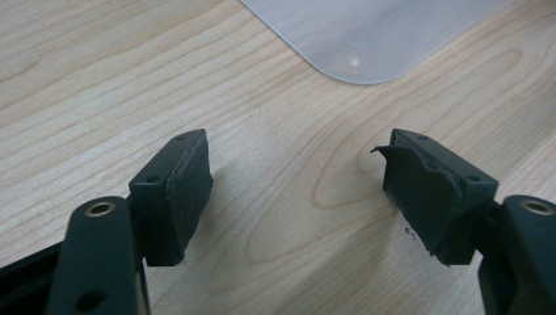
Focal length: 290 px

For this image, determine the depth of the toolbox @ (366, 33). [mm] Roughly 142 millimetres.
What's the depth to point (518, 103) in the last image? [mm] It's 127 millimetres away.
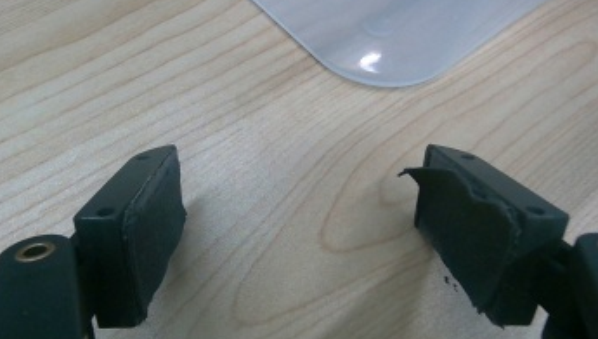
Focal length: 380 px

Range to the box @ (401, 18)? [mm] 147 millimetres or so.
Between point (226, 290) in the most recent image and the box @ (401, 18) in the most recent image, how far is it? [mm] approx 117 millimetres
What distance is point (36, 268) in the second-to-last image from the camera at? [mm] That's 61 millimetres.
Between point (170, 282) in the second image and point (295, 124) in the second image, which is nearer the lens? Point (170, 282) in the second image, by the look of it.
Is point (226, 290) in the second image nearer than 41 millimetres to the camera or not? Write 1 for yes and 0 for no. 0
